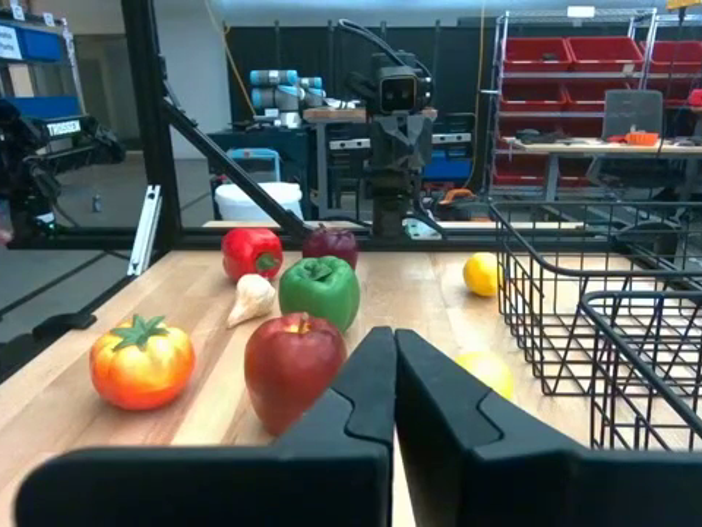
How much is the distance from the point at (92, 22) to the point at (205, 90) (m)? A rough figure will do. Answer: Roughly 1.1 m.
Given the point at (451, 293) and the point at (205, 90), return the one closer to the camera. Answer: The point at (451, 293) is in front.
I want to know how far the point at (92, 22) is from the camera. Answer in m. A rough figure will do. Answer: 4.1 m.
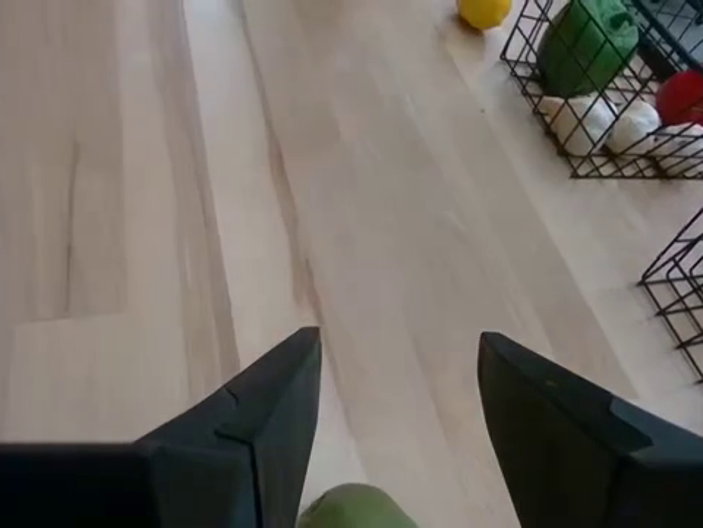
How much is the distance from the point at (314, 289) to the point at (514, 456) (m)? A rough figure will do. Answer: Roughly 0.2 m.
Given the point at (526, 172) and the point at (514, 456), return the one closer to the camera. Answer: The point at (514, 456) is in front.
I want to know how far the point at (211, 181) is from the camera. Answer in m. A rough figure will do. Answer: 0.3 m.
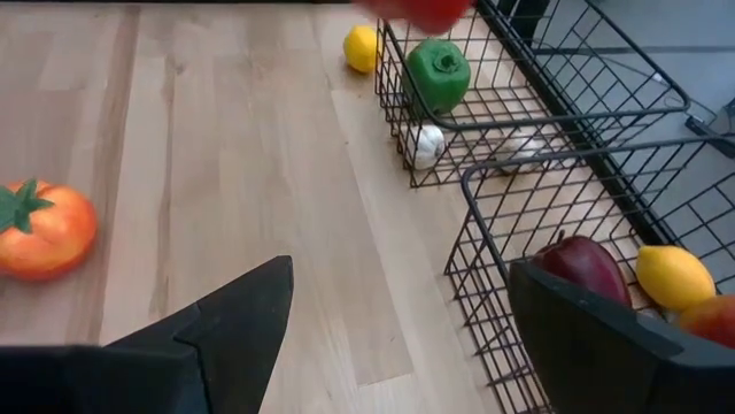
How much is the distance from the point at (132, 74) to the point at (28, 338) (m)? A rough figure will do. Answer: Roughly 0.3 m.
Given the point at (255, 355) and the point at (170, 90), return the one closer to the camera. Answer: The point at (255, 355) is in front.
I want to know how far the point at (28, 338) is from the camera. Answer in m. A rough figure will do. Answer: 0.3 m.
